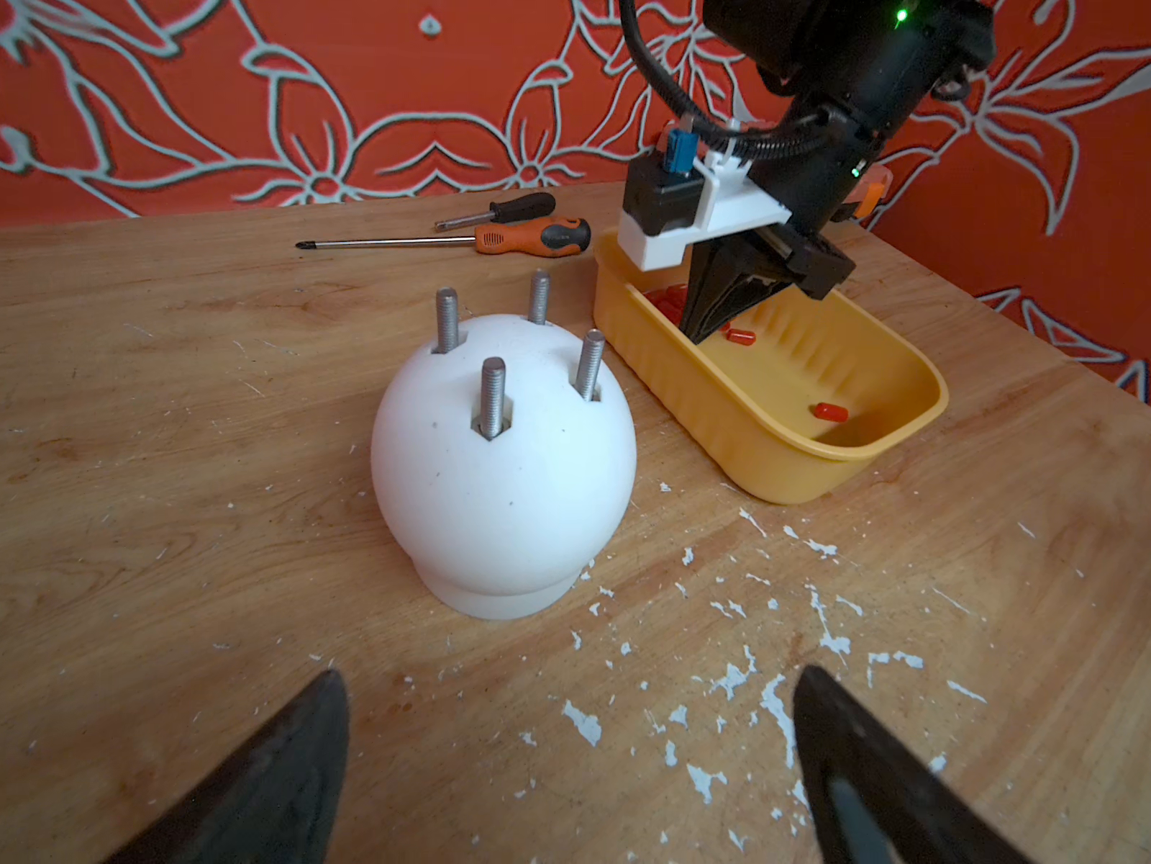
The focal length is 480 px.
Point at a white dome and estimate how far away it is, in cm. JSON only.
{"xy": [503, 479], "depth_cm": 16.9}
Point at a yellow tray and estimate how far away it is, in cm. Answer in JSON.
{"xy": [840, 463], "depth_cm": 26.6}
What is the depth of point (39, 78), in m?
0.35
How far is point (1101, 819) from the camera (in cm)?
21.9
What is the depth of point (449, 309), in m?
0.18
